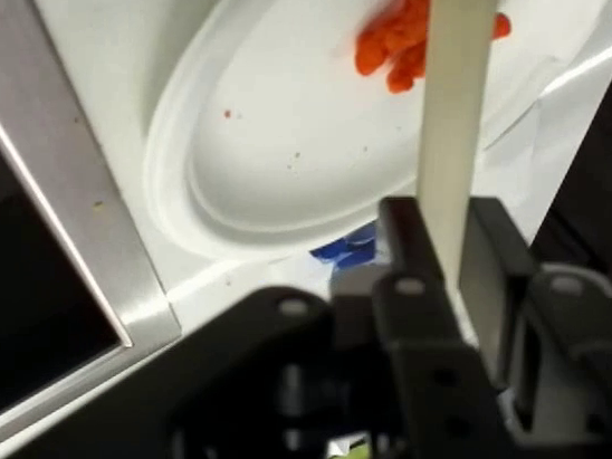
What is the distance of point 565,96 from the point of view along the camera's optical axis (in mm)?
316

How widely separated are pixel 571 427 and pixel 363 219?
0.16 meters

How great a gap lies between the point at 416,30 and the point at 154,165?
72 mm

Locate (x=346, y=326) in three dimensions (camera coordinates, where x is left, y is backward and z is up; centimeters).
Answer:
(-0.6, -12.7, -1.5)

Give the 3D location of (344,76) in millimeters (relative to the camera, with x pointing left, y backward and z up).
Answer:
(-10, -212, 40)

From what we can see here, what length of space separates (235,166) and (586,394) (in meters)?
0.13

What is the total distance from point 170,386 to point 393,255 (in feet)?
0.18

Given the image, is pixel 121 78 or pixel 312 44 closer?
pixel 121 78

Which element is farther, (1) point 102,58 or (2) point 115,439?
(1) point 102,58

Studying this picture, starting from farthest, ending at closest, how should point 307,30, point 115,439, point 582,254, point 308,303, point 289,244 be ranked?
point 582,254, point 289,244, point 307,30, point 308,303, point 115,439

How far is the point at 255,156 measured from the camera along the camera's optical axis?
0.711 feet

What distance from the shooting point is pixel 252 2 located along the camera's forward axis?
0.14 m

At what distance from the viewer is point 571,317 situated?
121 mm

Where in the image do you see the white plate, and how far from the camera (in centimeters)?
(178, 177), 17.9 centimeters

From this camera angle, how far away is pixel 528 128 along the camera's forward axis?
0.31 meters

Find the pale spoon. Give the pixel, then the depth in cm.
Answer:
(455, 63), 15.2 cm

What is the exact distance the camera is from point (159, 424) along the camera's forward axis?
0.10 m

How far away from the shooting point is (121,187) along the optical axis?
196 millimetres

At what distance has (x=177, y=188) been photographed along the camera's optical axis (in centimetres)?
18.4
